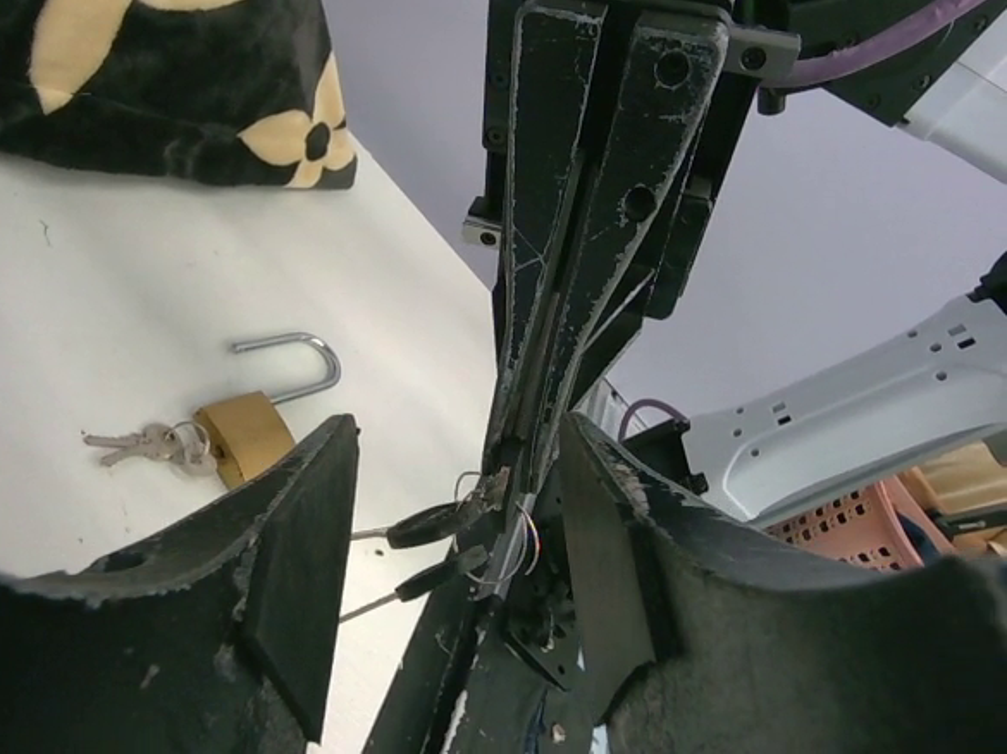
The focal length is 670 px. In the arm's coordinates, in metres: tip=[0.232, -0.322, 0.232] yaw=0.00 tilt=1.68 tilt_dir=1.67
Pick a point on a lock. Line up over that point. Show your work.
Lock: pixel (252, 439)
Going straight down, the gripper lands at: (70, 705)
Error right in the picture ≈ 0.033 m
Error up in the picture ≈ 0.139 m
Picture right, in the arm's axes = (cos(yaw), sin(yaw)) = (cos(0.00), sin(0.00)) = (1.000, 0.000)
Picture up, in the arm's axes = (-sin(yaw), cos(yaw)) = (0.000, 1.000)
Move = error right × picture right + error up × picture up = 0.033 × (1.000, 0.000) + 0.139 × (0.000, 1.000) = (0.033, 0.139) m
New position = tip + move = (0.232, -0.322) + (0.033, 0.139) = (0.265, -0.183) m
Length of the move = √(0.033² + 0.139²) = 0.143 m
Lined up already (within 0.02 m)? 0.143 ≥ 0.02, so no
